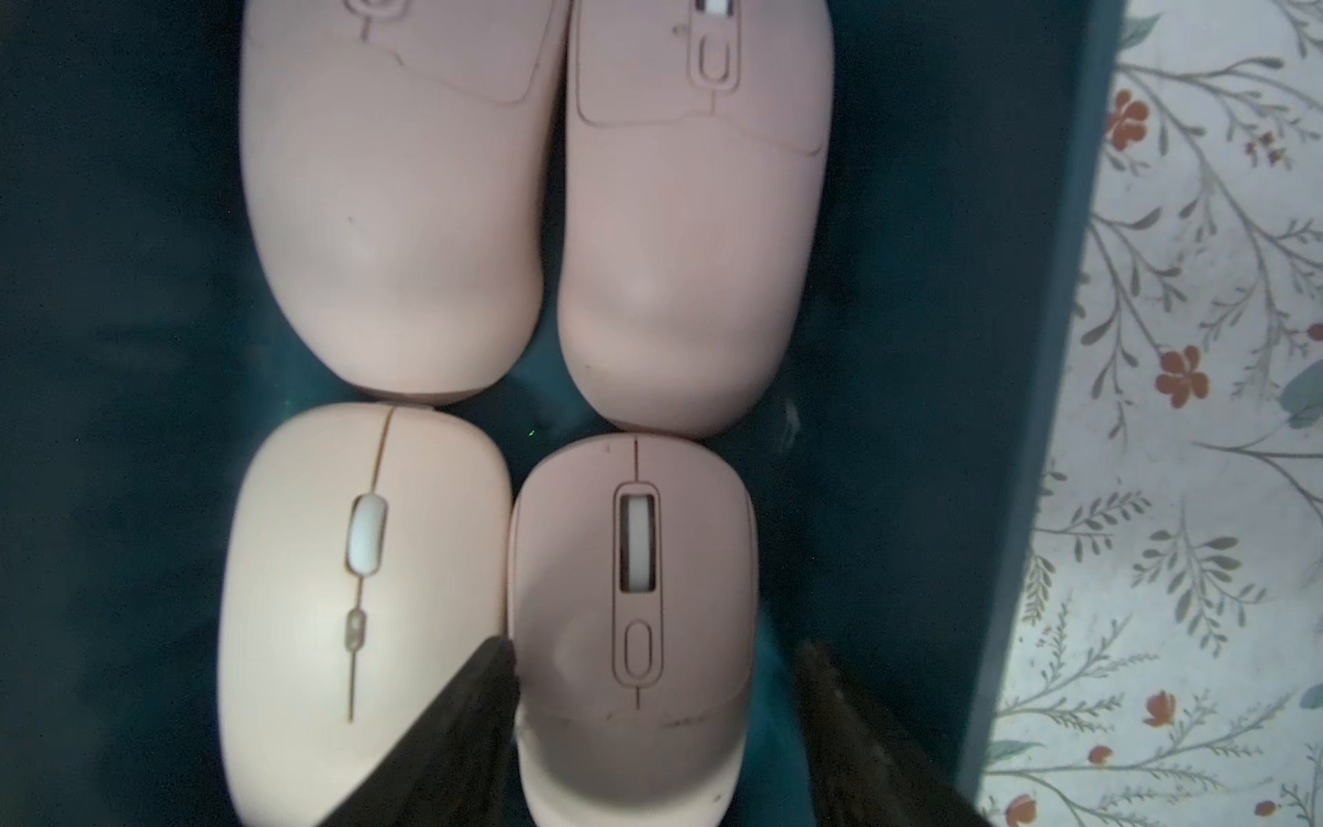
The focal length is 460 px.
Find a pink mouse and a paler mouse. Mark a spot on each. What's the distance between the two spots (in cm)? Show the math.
Pink mouse: at (632, 558), depth ≈ 9.3 cm
Paler mouse: at (357, 573), depth ≈ 9.4 cm
Offset in the image plane ≈ 5.6 cm
Depth offset = 9.4 − 9.3 = 0.1 cm
Straight-line distance = √(offset in the image plane² + depth offset²) = √(5.6² + 0.1²) = 5.6 cm
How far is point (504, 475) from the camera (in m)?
0.108
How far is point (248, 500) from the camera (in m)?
0.097
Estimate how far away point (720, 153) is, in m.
0.091
